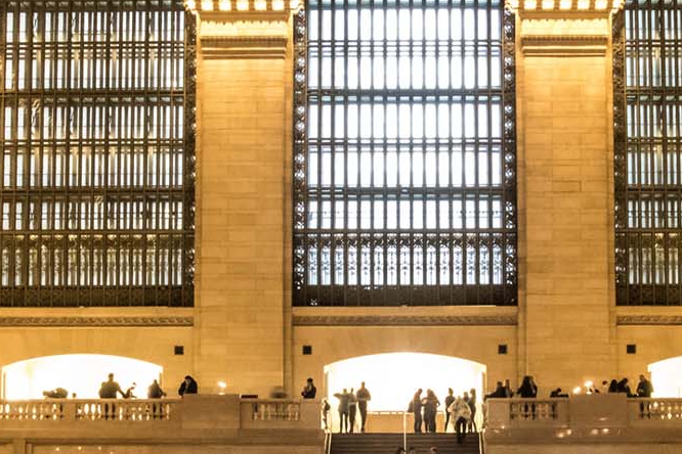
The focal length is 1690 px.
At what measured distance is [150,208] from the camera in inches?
1590

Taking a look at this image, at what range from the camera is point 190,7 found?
40.0 m

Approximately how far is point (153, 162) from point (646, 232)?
1182cm

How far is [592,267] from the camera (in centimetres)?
3912

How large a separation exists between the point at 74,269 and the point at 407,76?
918 cm

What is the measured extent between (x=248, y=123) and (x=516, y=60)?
647 centimetres

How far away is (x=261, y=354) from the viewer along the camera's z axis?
3910cm

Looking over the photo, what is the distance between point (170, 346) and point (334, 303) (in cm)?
396

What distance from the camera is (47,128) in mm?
40937

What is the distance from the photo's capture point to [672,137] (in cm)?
4024

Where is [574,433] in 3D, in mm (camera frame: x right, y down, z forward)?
(4491, 3956, 32221)

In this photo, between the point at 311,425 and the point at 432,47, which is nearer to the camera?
the point at 311,425

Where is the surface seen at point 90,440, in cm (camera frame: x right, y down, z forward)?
(-490, 418, 3315)

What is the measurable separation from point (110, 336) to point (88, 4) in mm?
8051

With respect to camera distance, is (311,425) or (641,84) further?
(641,84)

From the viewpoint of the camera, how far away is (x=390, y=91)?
40.7 metres

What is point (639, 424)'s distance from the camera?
32.5 metres

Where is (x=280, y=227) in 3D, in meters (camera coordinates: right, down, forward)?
(-1.41, 0.02, 39.51)

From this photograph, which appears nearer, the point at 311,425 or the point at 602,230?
the point at 311,425

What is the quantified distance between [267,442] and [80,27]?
1326 cm

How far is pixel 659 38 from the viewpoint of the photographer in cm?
4052
